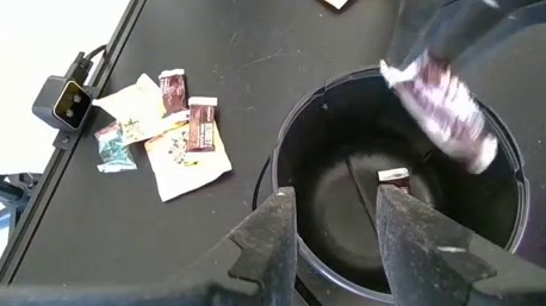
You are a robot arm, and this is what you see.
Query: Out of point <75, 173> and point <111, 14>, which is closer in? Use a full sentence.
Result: Of point <75, 173> and point <111, 14>, the camera is closer to point <75, 173>.
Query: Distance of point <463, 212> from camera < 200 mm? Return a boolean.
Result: false
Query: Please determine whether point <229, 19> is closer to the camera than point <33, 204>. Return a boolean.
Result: false
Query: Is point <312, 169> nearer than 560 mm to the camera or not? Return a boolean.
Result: true
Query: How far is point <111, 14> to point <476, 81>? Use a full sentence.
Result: The straight-line distance between point <111, 14> and point <476, 81> is 464 mm.
